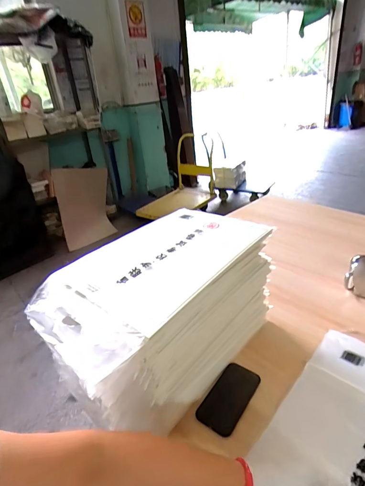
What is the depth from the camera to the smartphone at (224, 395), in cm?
61.8
